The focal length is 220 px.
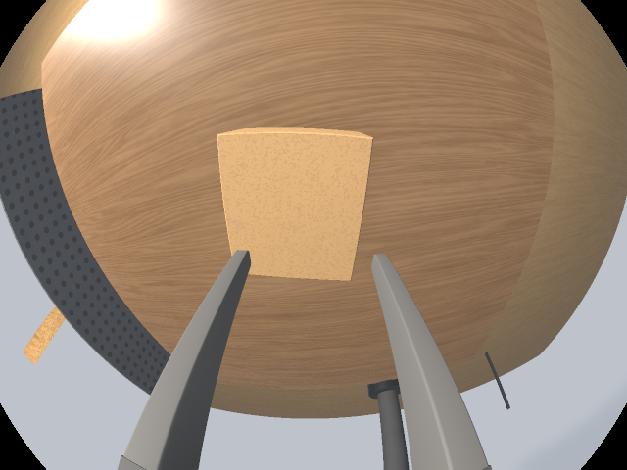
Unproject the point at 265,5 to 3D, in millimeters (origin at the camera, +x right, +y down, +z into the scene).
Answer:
(-40, -192, 110)

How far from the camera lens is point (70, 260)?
0.258 m

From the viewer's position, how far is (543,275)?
51.58 inches

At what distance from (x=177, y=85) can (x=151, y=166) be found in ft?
0.295

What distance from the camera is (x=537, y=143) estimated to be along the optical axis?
0.148 m

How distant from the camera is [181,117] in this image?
16.1cm

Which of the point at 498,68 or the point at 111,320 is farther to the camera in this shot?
the point at 111,320

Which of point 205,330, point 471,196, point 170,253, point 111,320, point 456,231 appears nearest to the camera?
point 205,330

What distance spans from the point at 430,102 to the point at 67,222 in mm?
640

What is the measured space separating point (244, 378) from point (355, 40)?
0.601m

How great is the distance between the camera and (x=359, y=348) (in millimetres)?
327

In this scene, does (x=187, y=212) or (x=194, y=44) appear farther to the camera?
(x=187, y=212)

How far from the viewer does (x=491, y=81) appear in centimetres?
12.8

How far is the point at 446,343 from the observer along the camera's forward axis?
332 mm

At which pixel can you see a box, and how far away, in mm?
(295, 199), 144 mm

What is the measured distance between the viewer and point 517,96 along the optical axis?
5.03 inches

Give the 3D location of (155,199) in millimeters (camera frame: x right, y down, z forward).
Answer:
(-178, -40, 203)

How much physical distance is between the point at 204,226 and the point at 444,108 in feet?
0.871
